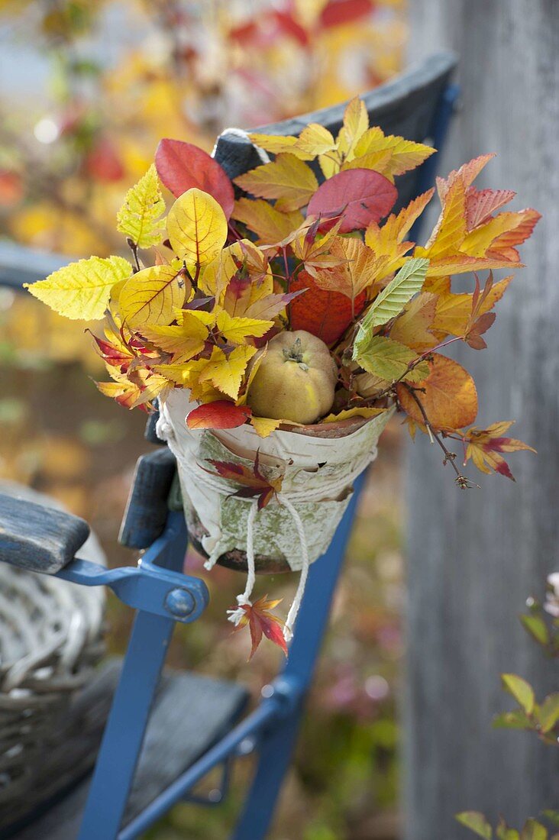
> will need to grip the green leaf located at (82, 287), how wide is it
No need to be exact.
roughly 0.04 m
